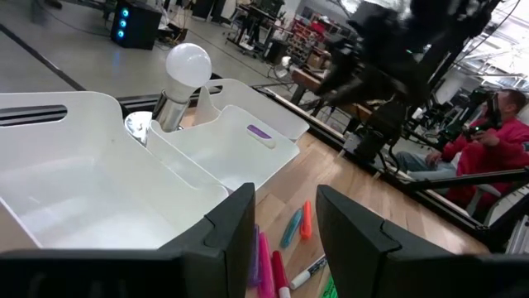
Operator: For an observer opposite the camera and looking at it, does the teal marker seen at [294, 223] appear to the left of the white bulb seen at [188, 61]?
Robot: yes
Operator: Someone meant to say 'the right one' of the teal marker seen at [294, 223] and the white bulb seen at [188, 61], as the camera sees them, but said 'the left one' by mistake. Which did they intend, the teal marker seen at [294, 223] or the white bulb seen at [188, 61]?
Robot: the teal marker
